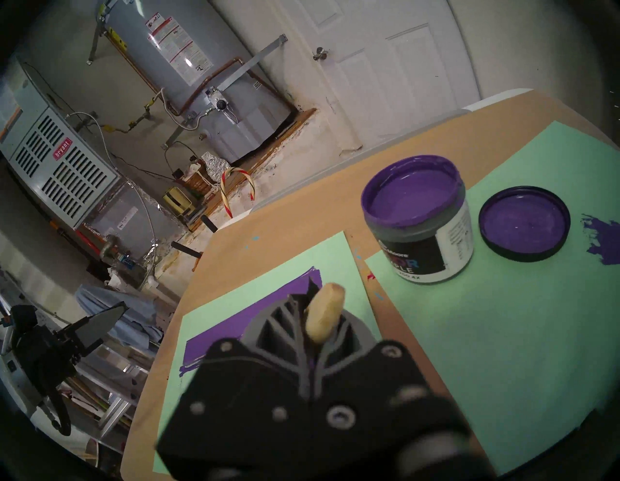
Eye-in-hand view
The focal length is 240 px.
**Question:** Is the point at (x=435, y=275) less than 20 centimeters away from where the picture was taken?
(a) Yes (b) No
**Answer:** (a)

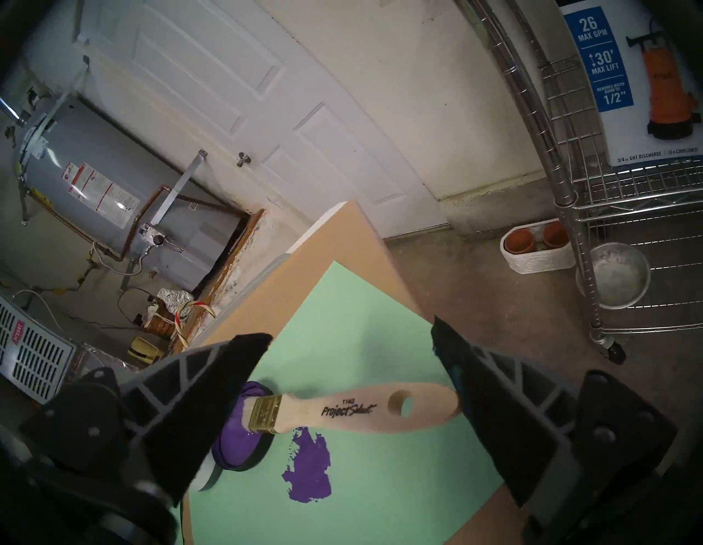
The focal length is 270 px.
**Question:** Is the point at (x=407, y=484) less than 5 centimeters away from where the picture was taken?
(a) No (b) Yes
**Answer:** (a)

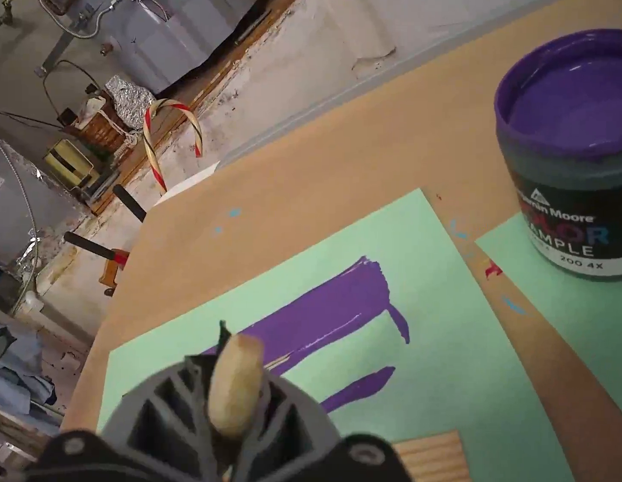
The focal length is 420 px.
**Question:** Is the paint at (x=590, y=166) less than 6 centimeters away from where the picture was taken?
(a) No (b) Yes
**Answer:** (a)

